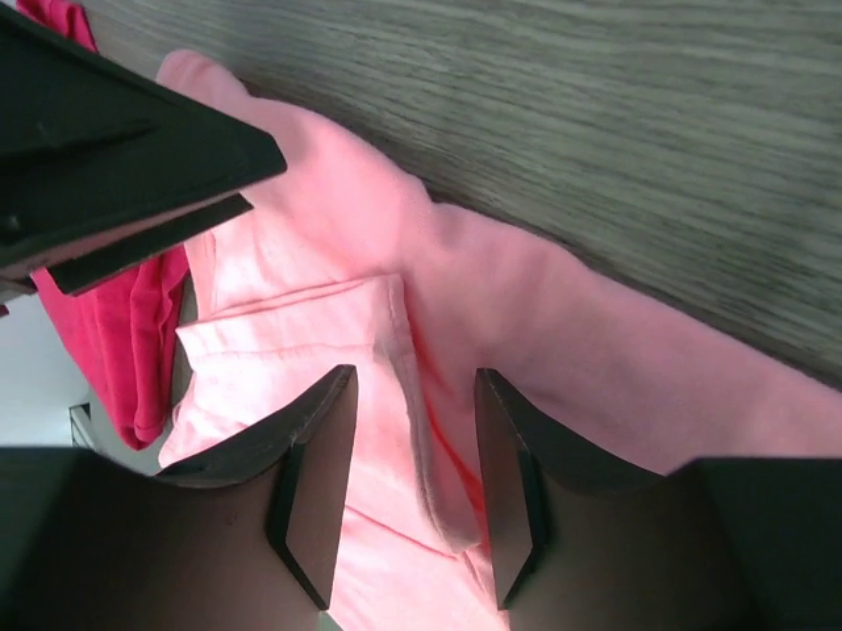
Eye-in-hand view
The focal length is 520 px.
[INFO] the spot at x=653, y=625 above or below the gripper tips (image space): Below
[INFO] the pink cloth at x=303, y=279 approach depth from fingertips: 5.0 cm
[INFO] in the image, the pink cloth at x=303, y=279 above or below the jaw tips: Above
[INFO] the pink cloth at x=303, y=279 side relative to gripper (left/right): Left
